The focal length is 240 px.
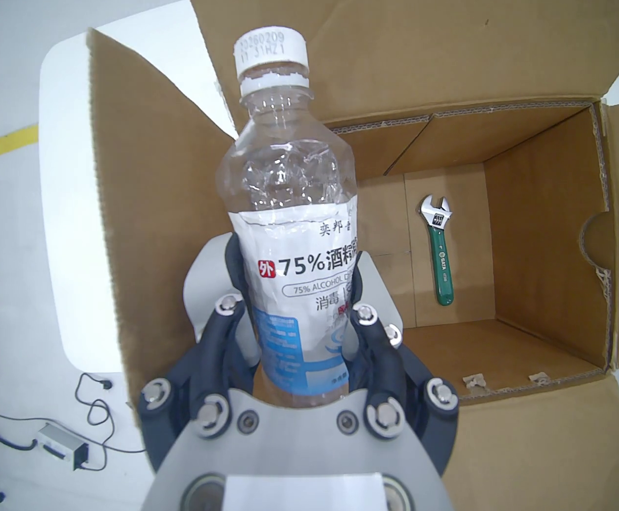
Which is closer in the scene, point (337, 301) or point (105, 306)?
point (337, 301)

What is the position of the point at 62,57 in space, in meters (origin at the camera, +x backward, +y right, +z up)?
(-0.343, -0.434, 0.350)

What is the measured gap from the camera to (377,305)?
100mm

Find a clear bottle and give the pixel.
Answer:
[288, 201]

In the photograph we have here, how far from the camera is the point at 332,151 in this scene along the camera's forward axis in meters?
0.094

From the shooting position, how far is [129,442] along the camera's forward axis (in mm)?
997

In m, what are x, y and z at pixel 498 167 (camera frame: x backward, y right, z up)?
(-0.300, 0.246, 0.114)

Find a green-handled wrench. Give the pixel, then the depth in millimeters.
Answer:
(439, 252), 324 millimeters

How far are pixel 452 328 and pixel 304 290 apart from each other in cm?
30.7

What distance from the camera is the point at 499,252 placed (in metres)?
0.317

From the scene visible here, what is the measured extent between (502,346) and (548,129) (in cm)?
22.9

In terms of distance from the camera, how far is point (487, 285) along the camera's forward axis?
13.09 inches

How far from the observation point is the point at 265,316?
0.112 metres

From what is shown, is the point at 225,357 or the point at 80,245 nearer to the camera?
the point at 225,357

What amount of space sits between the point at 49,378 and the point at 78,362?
1.160 metres

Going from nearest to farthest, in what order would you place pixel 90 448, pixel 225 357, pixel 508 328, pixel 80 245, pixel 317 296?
1. pixel 225 357
2. pixel 317 296
3. pixel 508 328
4. pixel 80 245
5. pixel 90 448

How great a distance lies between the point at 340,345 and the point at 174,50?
0.484 m

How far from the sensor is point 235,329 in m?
0.082

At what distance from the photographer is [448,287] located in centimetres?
32.6
